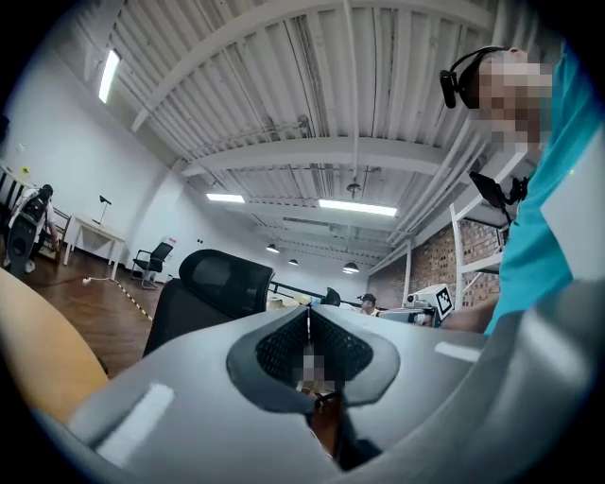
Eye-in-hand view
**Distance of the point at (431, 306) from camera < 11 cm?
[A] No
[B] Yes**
[A] No

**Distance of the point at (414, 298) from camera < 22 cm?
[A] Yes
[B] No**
[B] No

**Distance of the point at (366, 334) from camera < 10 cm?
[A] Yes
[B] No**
[A] Yes

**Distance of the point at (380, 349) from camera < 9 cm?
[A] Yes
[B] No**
[A] Yes

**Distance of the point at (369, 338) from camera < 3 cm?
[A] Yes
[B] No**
[B] No

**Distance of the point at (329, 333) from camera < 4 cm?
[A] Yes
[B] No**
[B] No

